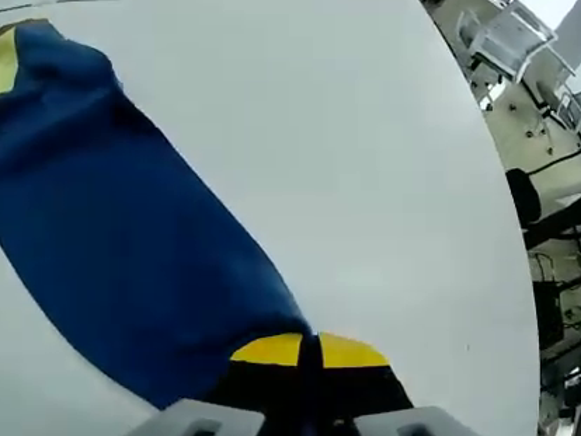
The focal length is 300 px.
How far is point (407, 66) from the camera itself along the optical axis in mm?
269

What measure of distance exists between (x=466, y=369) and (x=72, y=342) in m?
0.207

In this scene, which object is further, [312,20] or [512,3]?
[512,3]

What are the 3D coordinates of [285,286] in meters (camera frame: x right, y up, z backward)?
(-0.002, -0.031, -0.131)

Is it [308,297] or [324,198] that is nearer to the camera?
[308,297]

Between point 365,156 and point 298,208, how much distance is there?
0.065 meters

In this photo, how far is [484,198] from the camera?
20.3cm

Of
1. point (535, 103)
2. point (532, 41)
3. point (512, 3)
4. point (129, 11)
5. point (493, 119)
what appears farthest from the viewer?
point (535, 103)

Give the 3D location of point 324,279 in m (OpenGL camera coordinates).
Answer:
(0.017, -0.031, -0.145)

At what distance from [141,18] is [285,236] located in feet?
0.848

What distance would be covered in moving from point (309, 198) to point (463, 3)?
2984 mm

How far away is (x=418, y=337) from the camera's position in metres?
0.140

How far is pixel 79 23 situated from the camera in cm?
19.7

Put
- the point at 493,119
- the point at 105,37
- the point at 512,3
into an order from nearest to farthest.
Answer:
1. the point at 105,37
2. the point at 512,3
3. the point at 493,119

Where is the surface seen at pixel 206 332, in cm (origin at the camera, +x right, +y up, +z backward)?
(-3.5, -4.9, -11.5)

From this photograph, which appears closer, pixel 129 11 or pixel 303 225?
pixel 303 225

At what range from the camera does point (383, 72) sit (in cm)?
25.0

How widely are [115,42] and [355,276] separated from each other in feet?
0.871

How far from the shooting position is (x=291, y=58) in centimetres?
22.5

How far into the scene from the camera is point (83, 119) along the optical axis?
139 millimetres

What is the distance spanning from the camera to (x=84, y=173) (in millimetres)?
131

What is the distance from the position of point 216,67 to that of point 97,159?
11.5cm

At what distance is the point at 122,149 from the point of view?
0.141 m
